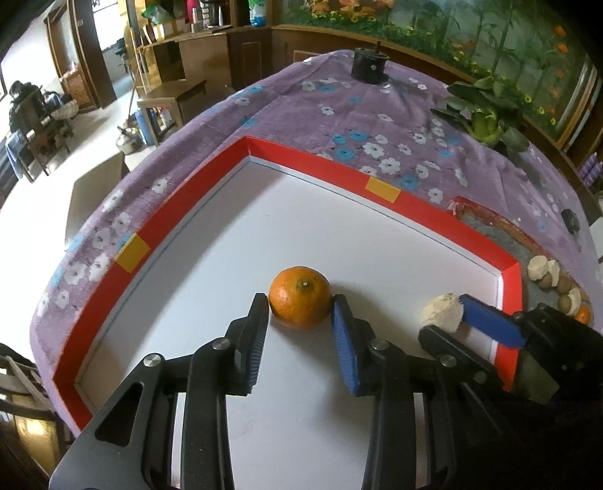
From the lens, the spot at (x=248, y=298) is about fourteen centimetres away.
Seen from the camera, the spot at (x=140, y=190) lies at a depth of eighteen centimetres.
The distance from the camera to the spot at (x=161, y=189) is eighteen centimetres.
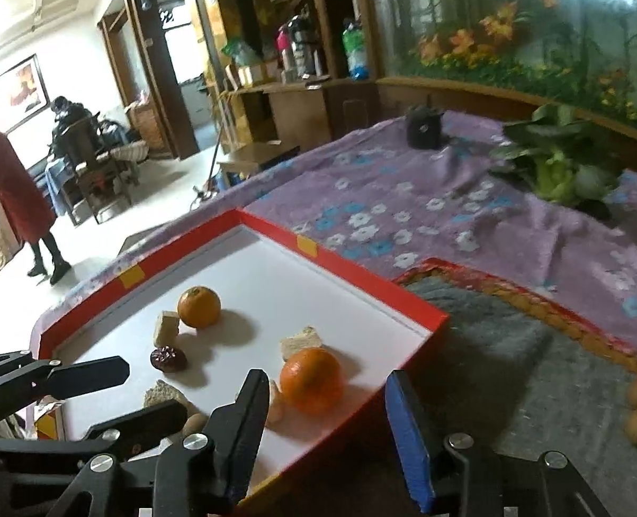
From the lens, the spot at (x=524, y=311) is about twenty centimetres away.
Seen from the camera, the spot at (x=110, y=165) lies at a depth of two hundred fifty-one centimetres.
The distance from the camera to the spot at (x=347, y=364) is nineteen centimetres.
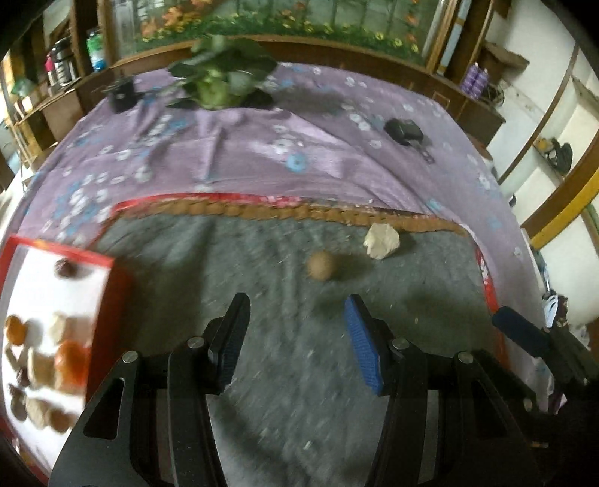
From the lens, the spot at (x=177, y=217) is about eighteen centimetres away.
Seen from the camera, the spot at (x=195, y=195) lies at a depth of nineteen centimetres.
The distance from the camera to the spot at (x=379, y=213) is twenty centimetres.
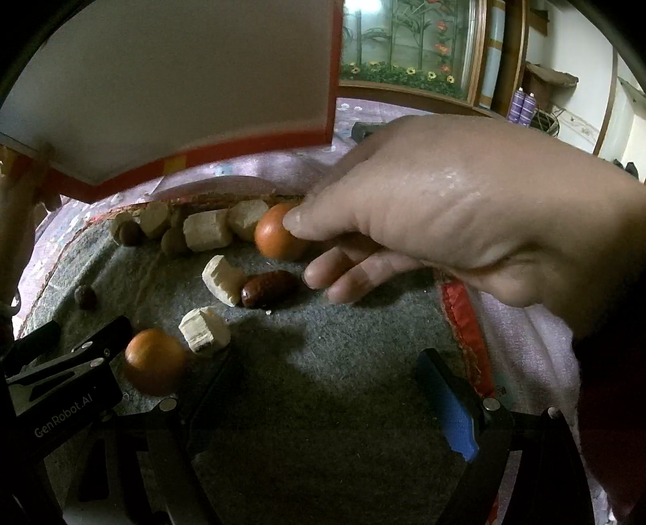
From the lens, the spot at (x=194, y=362) is about eleven centimetres away.
Seen from the camera, the spot at (x=231, y=427) lies at a depth of ten centimetres.
The distance from the camera to the spot at (x=248, y=376) is eleven centimetres.
